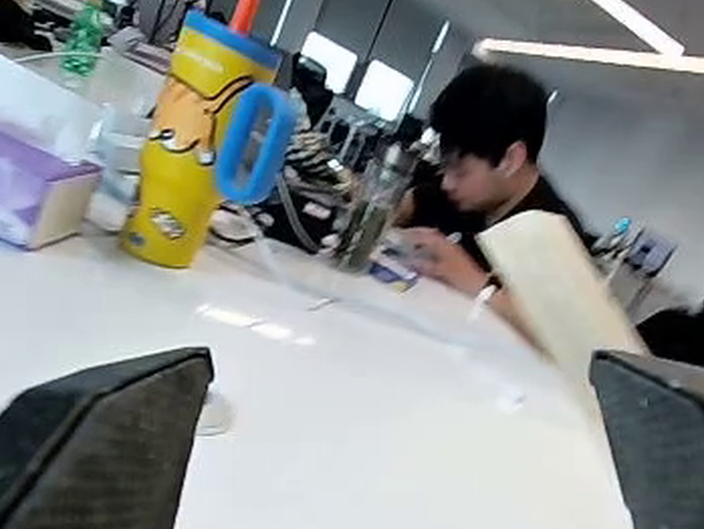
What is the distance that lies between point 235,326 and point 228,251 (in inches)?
8.07

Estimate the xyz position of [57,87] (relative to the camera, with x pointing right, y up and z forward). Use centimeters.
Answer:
(-22.0, 13.1, 49.4)

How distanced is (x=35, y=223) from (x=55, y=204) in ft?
0.073

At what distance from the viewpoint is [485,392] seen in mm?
648

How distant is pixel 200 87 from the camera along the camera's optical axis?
0.528 m

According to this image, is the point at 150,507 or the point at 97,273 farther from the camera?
the point at 97,273

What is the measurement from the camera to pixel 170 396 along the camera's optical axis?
86 mm

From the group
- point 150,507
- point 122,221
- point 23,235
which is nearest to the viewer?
point 150,507

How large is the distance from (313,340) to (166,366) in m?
0.476

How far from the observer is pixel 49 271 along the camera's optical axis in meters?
0.460

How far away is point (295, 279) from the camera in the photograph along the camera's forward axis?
716mm

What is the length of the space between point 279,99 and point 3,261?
23.6cm

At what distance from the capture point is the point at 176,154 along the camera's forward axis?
541 mm

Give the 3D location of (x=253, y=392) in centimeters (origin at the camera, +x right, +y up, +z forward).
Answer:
(-6.8, -8.9, 41.8)

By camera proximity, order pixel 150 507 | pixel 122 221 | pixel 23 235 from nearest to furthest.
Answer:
pixel 150 507 → pixel 23 235 → pixel 122 221

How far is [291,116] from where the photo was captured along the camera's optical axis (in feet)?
1.703

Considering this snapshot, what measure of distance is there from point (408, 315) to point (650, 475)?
0.707 m

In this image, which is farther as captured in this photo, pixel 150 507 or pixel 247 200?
pixel 247 200

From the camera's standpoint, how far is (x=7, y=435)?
0.065m

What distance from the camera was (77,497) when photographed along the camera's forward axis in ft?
0.208

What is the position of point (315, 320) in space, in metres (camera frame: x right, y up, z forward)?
(-0.036, -0.057, 0.617)

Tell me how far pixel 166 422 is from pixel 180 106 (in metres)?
0.488
